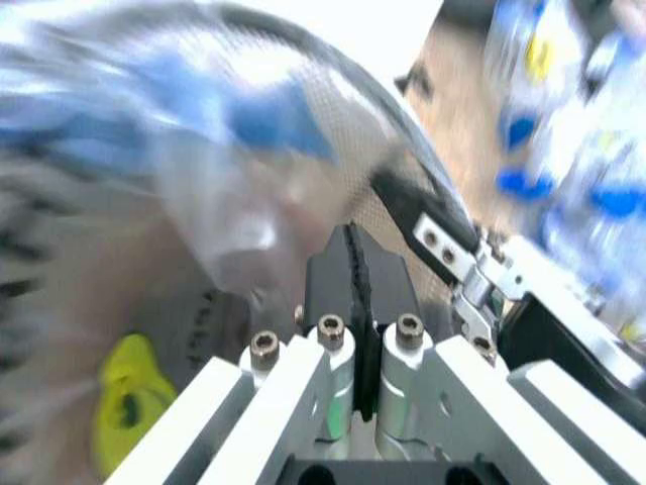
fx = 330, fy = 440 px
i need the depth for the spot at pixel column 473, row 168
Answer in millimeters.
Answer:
approx. 701 millimeters
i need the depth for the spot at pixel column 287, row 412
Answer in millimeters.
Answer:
approx. 64 millimeters
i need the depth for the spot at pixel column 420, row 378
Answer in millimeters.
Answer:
approx. 83 millimeters
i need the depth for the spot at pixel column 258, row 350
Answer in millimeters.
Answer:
approx. 87 millimeters
